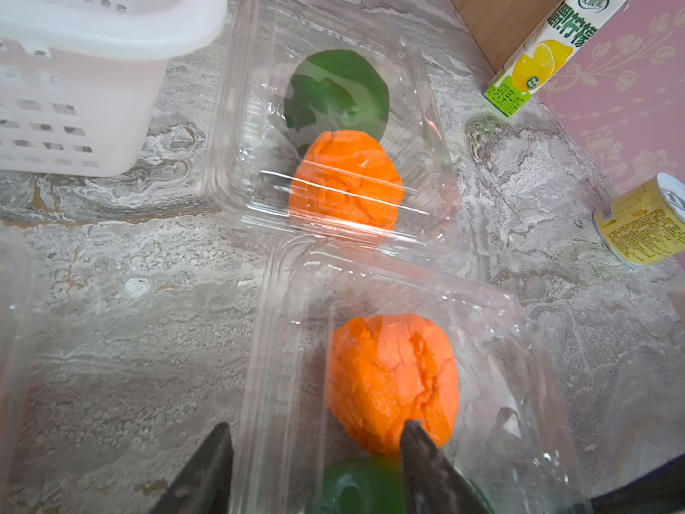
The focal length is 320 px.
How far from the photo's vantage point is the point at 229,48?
25.7 cm

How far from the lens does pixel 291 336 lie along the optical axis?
175 mm

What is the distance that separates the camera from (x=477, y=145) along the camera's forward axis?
0.358 meters

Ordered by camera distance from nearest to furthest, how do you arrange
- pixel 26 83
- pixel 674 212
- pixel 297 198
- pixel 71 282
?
pixel 26 83 → pixel 71 282 → pixel 297 198 → pixel 674 212

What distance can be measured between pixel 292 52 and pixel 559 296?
31.6 cm

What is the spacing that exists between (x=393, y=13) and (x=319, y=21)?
5.55 inches

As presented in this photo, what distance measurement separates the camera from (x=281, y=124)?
246mm

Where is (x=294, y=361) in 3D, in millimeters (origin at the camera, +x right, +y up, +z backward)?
(-26, -52, -170)

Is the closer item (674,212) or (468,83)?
(674,212)

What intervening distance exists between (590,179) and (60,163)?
545 millimetres

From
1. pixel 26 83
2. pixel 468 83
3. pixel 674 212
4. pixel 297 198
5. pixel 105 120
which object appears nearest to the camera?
pixel 26 83

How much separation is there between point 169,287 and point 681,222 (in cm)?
44.7

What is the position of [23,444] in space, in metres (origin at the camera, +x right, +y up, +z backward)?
(-0.121, -0.067, -0.112)

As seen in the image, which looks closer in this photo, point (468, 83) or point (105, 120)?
point (105, 120)

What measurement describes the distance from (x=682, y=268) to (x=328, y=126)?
1.641ft

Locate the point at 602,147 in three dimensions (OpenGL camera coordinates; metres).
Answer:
(0.396, 0.157, -0.521)

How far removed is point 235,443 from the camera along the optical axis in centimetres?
14.2

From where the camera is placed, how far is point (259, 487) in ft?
0.454

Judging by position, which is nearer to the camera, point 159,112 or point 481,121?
point 159,112

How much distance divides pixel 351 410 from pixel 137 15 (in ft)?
0.469

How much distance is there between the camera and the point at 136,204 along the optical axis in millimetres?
169

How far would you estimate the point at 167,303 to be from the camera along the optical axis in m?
0.155

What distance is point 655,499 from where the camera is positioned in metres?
0.143
